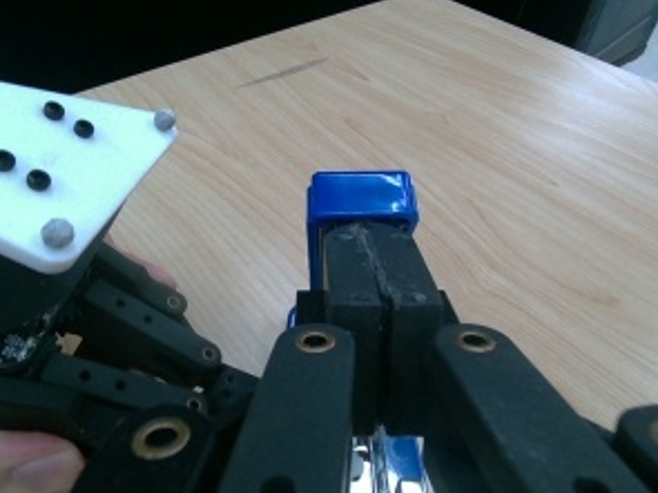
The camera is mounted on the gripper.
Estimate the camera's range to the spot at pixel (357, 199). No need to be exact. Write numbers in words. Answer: Twelve centimetres.
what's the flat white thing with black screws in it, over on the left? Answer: a white mounting plate
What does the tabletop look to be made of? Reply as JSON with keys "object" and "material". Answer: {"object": "tabletop", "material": "wood or wood-look laminate"}
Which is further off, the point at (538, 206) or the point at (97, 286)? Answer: The point at (538, 206).
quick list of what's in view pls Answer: black gripper jaws, shiny blue object, white plate with screws, black linkage arms, part of a hand, wood-grain table
